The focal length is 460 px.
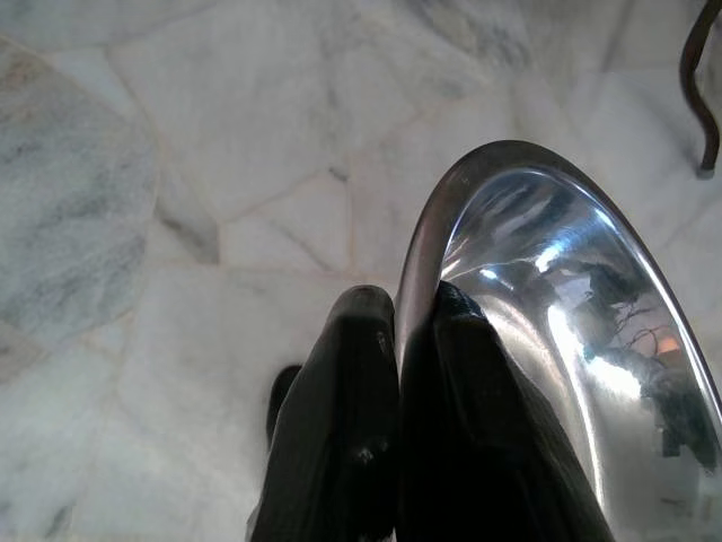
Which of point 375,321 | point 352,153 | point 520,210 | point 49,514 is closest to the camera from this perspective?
point 375,321

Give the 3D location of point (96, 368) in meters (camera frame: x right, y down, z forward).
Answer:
(-0.360, 0.129, 0.611)

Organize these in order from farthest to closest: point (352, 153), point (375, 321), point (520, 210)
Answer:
1. point (352, 153)
2. point (520, 210)
3. point (375, 321)

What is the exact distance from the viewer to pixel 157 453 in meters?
0.610

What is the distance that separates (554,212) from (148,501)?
649 mm

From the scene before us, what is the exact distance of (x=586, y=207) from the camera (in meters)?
0.160

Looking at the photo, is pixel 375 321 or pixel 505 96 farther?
pixel 505 96

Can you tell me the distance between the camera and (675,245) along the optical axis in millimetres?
864

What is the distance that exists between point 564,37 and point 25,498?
1128 mm

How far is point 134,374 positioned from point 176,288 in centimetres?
12.7

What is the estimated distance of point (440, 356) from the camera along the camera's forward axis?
7.1 cm

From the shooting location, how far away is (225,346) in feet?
2.134

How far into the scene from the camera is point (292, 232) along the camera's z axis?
2.288ft

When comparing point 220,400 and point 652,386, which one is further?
point 220,400

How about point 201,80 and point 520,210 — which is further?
point 201,80

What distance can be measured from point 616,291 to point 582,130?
0.791 meters

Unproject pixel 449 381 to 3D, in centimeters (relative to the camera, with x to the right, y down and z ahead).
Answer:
(1.2, 1.6, 6.7)

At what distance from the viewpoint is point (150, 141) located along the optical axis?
26.53 inches

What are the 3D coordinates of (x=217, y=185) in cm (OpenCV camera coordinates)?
(-22.1, -12.9, 68.4)

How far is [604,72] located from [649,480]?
914 mm

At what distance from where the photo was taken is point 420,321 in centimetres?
8.0

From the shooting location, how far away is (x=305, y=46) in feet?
2.460

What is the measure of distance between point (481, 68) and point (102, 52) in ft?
2.047
